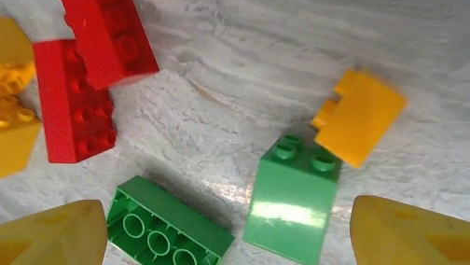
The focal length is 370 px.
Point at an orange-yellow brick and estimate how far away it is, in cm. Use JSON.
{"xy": [359, 116], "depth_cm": 13.2}
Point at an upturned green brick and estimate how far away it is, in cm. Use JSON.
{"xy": [169, 236], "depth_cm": 18.2}
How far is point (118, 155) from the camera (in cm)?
21.2
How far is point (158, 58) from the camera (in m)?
0.196
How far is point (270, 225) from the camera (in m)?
0.147
